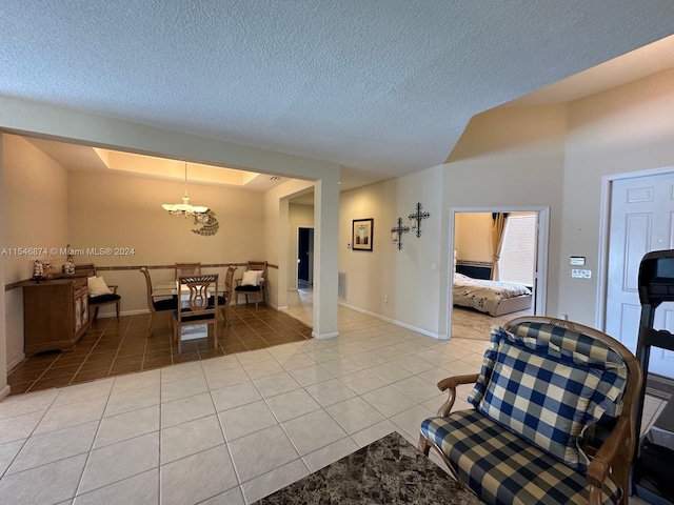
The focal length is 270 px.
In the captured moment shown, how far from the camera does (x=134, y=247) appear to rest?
208 inches

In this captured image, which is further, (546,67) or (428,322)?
(428,322)

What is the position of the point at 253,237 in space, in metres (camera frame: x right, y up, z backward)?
(-2.00, 0.37, -6.48)

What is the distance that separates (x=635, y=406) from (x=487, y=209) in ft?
9.78

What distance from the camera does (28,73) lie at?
190 centimetres

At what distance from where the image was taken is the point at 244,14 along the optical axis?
1.42 m

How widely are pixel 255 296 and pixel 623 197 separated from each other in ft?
20.0

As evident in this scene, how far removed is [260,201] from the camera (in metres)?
6.53

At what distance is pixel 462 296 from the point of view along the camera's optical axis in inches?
234

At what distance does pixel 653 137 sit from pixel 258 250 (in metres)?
6.51

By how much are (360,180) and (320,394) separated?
375cm

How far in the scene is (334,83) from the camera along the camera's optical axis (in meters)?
2.04

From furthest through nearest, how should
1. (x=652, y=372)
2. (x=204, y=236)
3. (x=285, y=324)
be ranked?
(x=204, y=236) > (x=285, y=324) > (x=652, y=372)

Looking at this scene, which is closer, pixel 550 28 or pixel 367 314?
pixel 550 28

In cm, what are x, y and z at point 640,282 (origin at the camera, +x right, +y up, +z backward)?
(168, -17, -150)

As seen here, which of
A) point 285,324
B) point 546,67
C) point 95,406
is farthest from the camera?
point 285,324

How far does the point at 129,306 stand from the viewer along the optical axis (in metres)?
5.20

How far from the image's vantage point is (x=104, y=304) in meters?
4.44

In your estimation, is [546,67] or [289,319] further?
[289,319]

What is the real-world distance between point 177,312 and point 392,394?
2935 millimetres

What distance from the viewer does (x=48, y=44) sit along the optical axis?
5.34ft

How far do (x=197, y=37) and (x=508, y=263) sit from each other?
8.16 meters

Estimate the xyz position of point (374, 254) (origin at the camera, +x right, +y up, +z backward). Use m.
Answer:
(0.74, -0.03, -5.33)
